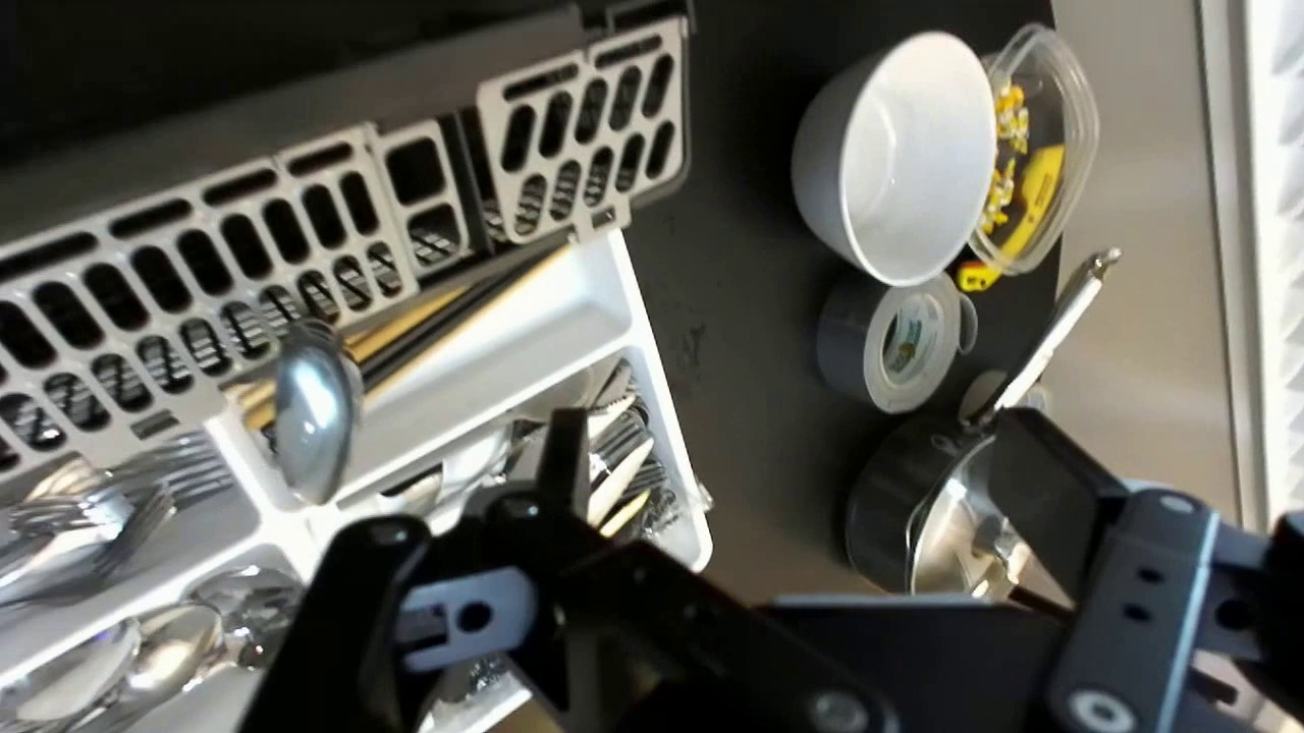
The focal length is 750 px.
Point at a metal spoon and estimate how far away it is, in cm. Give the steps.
Position in the image: (317, 406)
Edges: (313, 503), (322, 322)
Apparent size = √((322 - 313)² + (503 - 322)²) = 181 px
Actual size ≈ 5.9 cm
Depth = focal length × actual size / apparent size = 750 × 5.9 / 181 = 24.4 cm
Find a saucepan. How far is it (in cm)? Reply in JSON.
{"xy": [882, 525], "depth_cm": 67.5}
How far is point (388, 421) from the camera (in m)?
0.405
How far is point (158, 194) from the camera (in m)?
0.206
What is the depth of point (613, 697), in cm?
10.0
